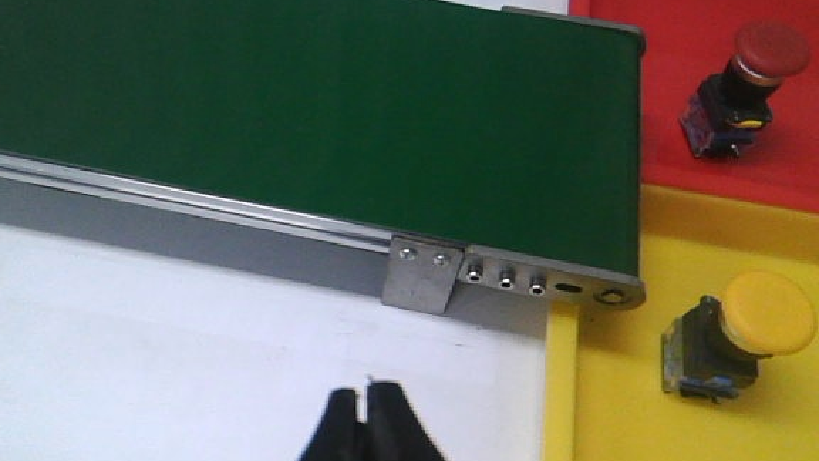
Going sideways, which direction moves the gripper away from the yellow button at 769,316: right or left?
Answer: left
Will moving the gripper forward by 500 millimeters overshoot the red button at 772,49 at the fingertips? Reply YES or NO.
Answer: YES
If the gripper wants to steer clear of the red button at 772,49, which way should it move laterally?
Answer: left
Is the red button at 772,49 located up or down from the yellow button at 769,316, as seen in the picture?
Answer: up
